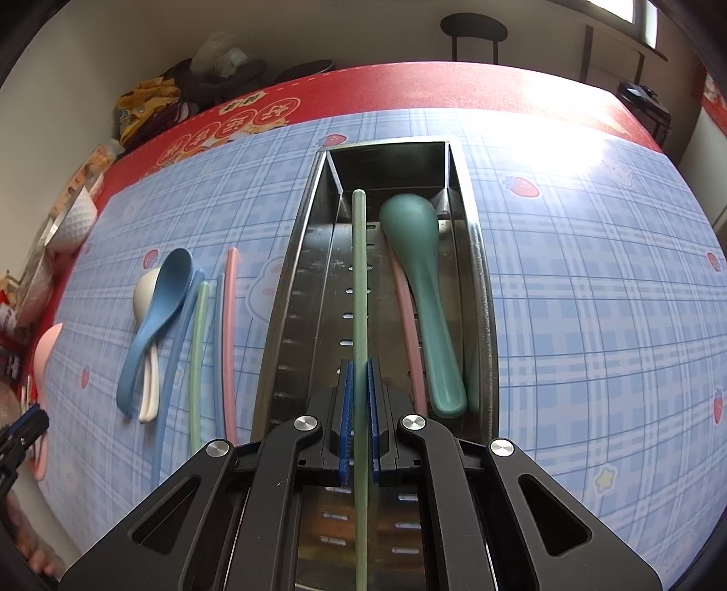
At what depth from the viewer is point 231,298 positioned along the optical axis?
177 mm

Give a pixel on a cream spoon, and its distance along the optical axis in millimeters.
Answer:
(148, 378), 160 millimeters

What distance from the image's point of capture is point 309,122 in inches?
10.78

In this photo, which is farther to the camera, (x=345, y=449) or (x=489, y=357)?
(x=489, y=357)

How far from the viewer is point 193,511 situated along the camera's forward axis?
40mm

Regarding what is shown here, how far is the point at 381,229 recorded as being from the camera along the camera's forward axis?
7.08 inches

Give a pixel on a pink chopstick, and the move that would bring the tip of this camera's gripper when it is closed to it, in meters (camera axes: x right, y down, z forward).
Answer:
[408, 318], offset (0.025, -0.028, 0.015)

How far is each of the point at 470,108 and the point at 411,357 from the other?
0.907 feet

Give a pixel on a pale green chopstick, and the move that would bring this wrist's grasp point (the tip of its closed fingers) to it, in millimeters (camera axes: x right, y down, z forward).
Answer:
[359,273], offset (-1, -49, -7)

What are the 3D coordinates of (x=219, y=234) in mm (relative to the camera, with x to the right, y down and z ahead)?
(-120, -58, 216)

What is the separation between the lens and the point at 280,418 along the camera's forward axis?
0.112 meters

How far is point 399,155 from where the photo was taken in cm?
16.9

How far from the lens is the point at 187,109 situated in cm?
62.0

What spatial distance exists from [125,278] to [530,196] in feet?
1.299

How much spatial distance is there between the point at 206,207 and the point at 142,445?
0.225 meters

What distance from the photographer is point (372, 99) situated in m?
0.275

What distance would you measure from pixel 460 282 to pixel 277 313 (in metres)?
0.097

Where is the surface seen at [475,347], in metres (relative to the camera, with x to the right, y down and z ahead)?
(0.047, 0.019, 0.106)

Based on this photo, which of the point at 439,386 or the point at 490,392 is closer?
the point at 490,392

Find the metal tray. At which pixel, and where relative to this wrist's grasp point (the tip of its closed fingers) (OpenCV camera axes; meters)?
(296, 282), offset (-0.031, -0.046, 0.002)

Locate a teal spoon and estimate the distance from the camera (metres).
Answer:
(417, 273), 0.150 metres

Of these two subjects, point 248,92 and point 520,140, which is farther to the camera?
point 248,92

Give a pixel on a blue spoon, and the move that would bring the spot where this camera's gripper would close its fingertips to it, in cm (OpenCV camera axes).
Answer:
[157,309], offset (-15.8, -3.0, 4.9)
